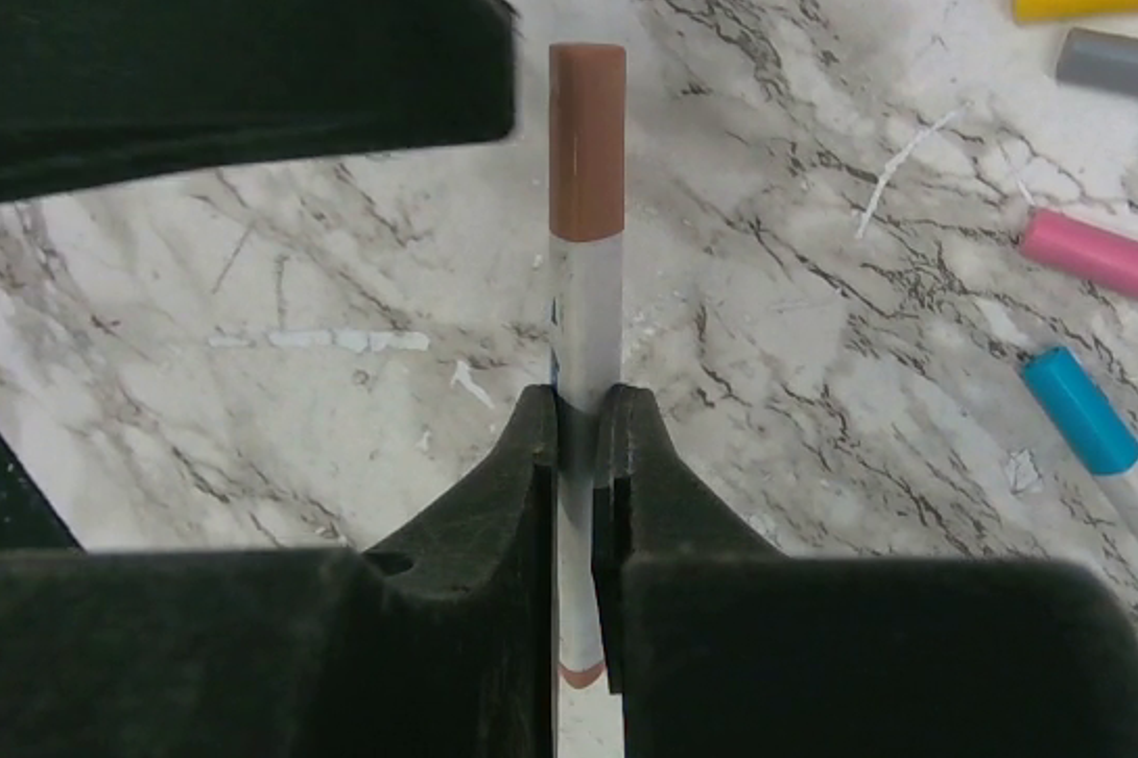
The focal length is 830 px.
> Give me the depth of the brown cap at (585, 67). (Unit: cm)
12.5 centimeters.
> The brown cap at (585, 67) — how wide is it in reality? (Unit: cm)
1.2 centimeters.
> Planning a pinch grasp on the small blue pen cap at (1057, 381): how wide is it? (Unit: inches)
0.5 inches.
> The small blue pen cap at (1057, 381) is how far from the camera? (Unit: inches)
7.6 inches.
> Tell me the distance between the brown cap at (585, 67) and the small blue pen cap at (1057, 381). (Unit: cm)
13.9 centimeters.
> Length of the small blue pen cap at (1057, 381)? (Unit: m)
0.032 meters.
